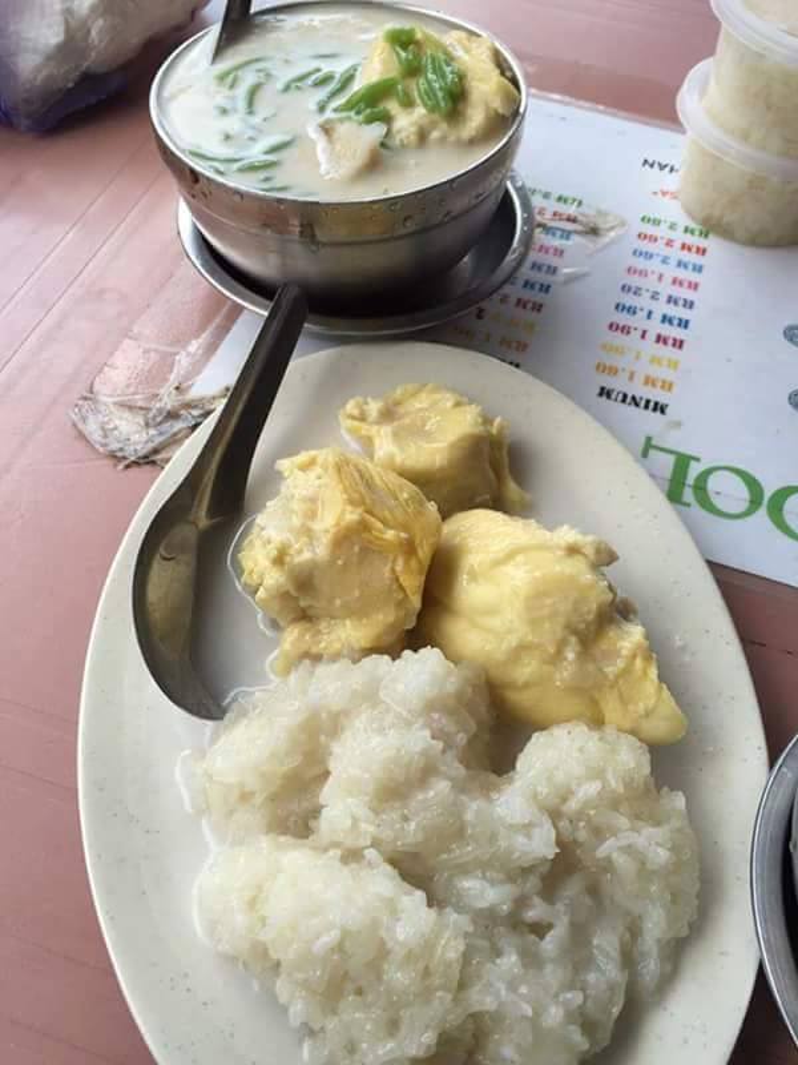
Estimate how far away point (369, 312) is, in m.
0.348
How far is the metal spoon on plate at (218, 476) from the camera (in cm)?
28.0
